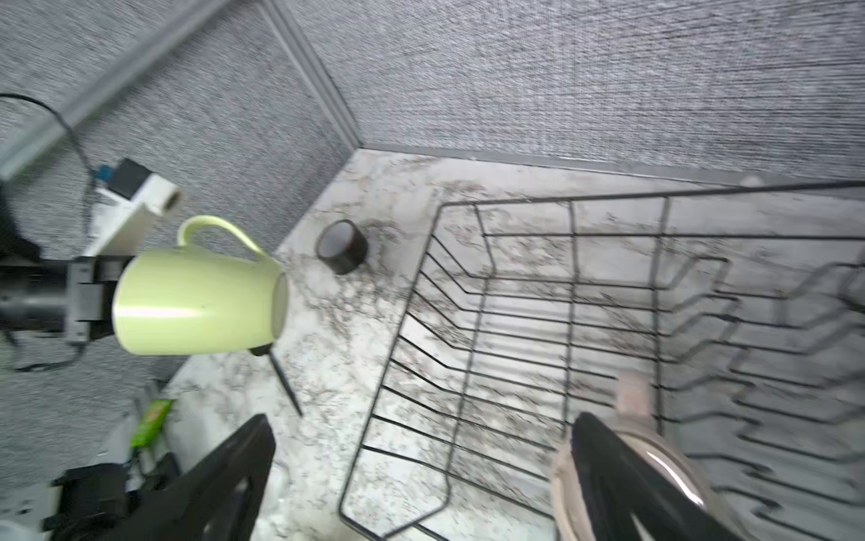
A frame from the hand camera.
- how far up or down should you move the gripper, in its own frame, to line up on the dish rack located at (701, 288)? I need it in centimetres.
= down 9.0
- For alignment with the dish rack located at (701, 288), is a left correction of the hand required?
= Nope.
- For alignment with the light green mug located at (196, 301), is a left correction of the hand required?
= Yep.
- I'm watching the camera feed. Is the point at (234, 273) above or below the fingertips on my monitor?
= Above.
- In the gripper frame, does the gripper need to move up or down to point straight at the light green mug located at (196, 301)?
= down
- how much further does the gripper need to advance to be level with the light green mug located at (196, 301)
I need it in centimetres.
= 13.1
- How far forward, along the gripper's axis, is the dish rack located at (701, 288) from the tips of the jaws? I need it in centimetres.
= 22.1
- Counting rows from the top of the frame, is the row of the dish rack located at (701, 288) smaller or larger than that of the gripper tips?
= Smaller.
